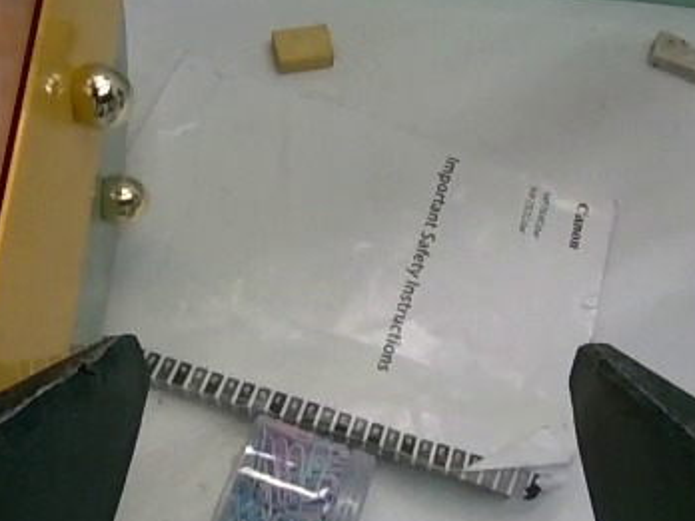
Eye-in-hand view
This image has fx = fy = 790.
Give the depth of point <244, 114> relative to the camera. (Unit: millimetres) Answer: 431
Which is nearest the camera out of point <570, 14> and point <118, 328>? Answer: point <118, 328>
How far off is point <624, 20> from whoever took this picture? (Unit: millimetres) Answer: 498
Is point <618, 296> at less than 600 mm from the camera? (Y/N) Answer: Y
Depth of point <412, 14> from the viewer? (Unit: millimetres) Answer: 479
Tell me the distance from the viewpoint to point <312, 66>. (Unit: millimetres) Answer: 451
